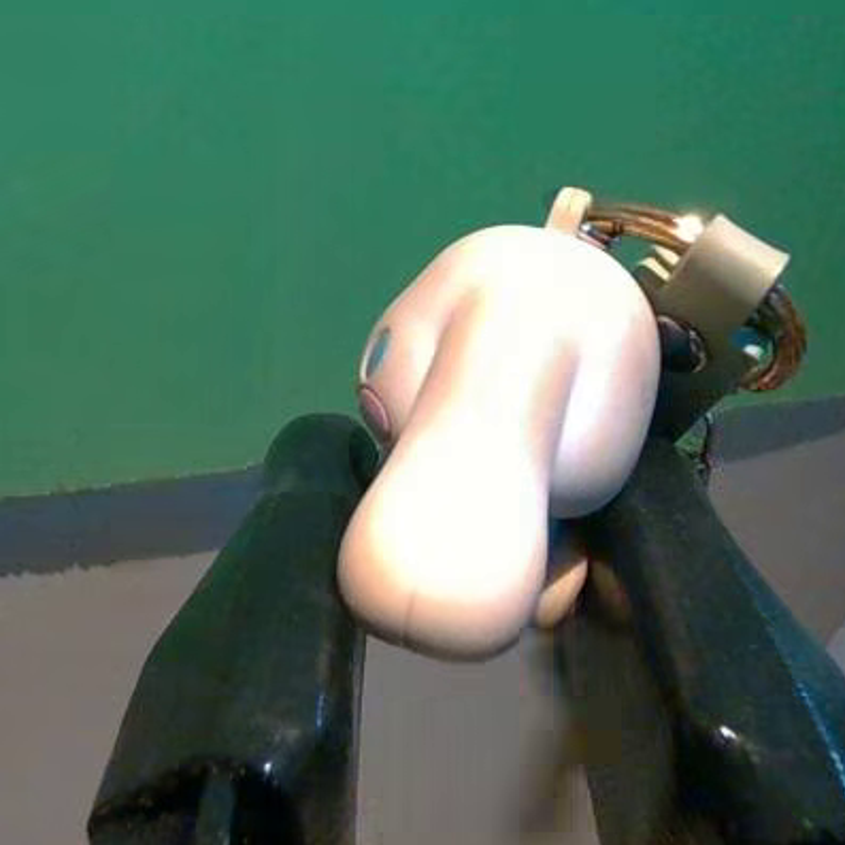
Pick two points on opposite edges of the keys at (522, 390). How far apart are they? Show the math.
Physical size ~ 2.6 cm
Edge pixels: (411, 285), (622, 484)
Size in the image = sqrt((622 - 411)**2 + (484 - 285)**2) = 290 px
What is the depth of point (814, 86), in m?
0.33
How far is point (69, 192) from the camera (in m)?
0.26
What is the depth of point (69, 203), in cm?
25.6
